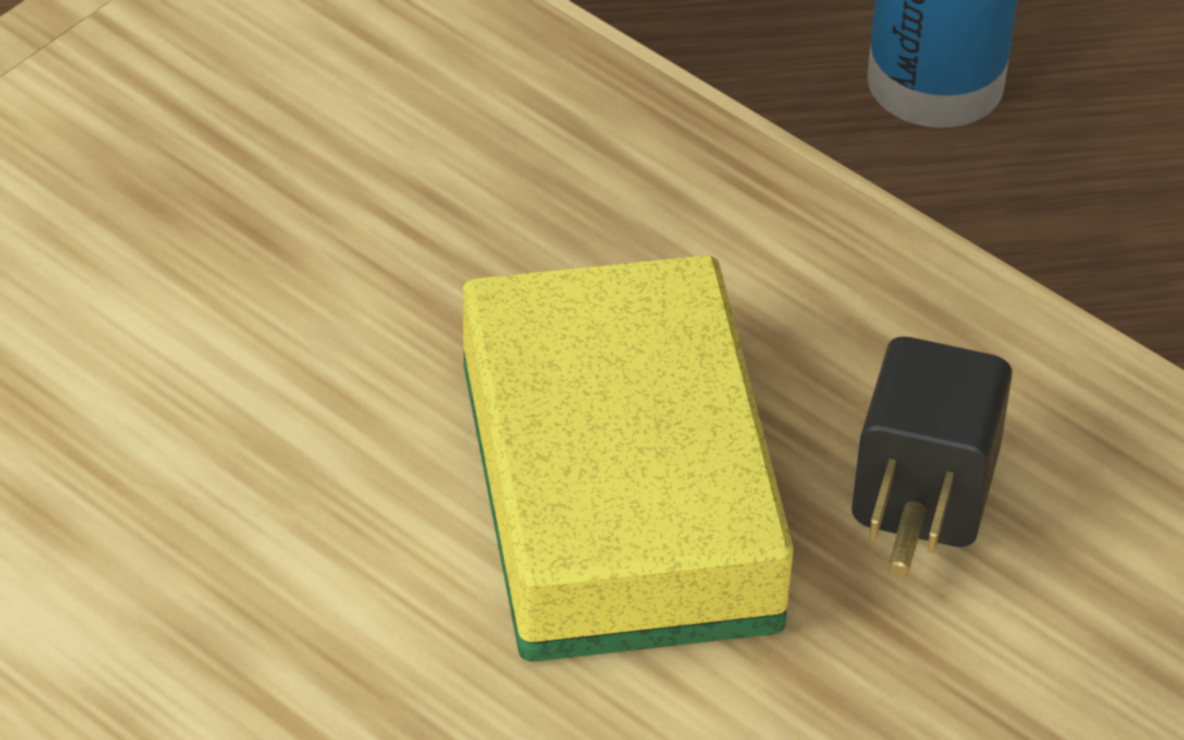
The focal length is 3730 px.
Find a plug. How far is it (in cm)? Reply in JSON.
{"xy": [930, 445], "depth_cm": 80.0}
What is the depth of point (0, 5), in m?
1.305
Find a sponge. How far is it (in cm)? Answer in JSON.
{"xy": [623, 459], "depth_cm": 79.9}
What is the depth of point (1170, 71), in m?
1.298
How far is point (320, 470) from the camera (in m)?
0.833
